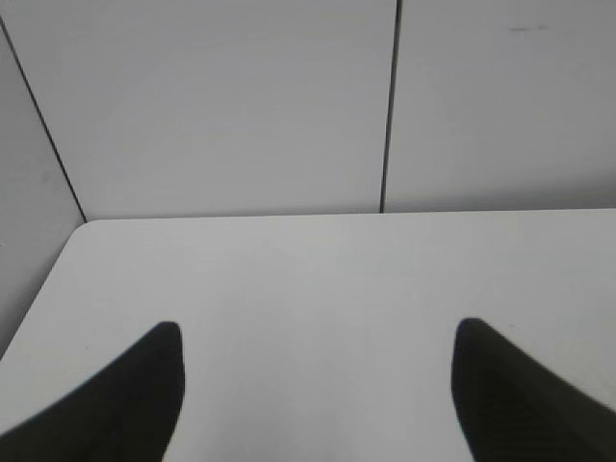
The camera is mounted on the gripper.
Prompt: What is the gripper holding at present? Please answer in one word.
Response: Nothing

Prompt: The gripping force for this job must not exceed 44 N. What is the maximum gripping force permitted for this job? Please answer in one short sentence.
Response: The maximum permitted gripping force is 44 N.

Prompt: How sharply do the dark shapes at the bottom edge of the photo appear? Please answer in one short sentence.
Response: They appear blurred and out of focus.

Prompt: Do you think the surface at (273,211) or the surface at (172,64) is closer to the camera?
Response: The surface at (172,64) is closest.

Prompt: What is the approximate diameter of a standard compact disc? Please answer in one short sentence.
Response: A standard compact disc is about 12 centimetres in diameter.

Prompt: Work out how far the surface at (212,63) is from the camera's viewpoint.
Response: I'd say 0.508 m.

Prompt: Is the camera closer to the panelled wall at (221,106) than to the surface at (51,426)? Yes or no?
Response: no

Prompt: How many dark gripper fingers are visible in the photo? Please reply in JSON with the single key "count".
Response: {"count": 2}

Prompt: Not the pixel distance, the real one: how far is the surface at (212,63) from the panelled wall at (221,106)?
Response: Around 0.050 m.

